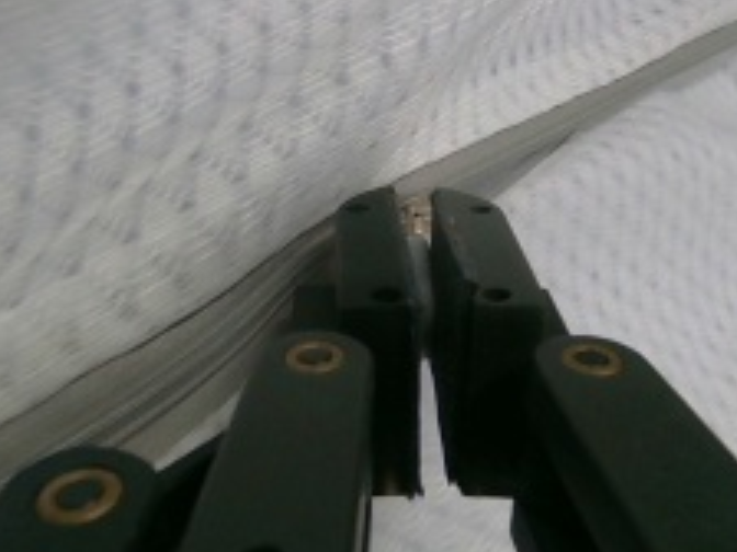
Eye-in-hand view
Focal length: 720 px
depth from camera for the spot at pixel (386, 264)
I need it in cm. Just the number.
9.2
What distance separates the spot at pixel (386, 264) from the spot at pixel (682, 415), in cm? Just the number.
4.0
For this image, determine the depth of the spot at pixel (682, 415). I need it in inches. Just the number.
2.6
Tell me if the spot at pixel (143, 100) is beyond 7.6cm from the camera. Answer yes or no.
Yes.
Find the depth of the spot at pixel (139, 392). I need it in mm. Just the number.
94
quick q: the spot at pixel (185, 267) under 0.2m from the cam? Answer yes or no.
Yes.
